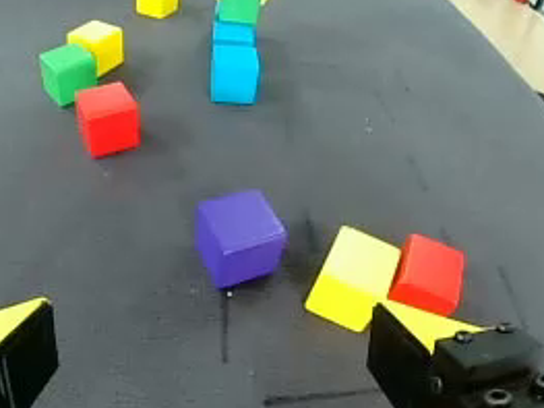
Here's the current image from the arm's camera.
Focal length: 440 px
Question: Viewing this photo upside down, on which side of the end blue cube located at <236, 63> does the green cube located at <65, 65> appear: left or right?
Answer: Right

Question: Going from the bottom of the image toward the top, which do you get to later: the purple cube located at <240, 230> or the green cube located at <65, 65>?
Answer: The green cube

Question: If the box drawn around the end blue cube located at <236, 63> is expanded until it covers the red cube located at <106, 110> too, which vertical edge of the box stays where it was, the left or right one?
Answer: Right

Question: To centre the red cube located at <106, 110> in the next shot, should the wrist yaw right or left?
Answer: Left

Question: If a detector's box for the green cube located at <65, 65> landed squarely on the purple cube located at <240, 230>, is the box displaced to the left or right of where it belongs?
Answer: Right

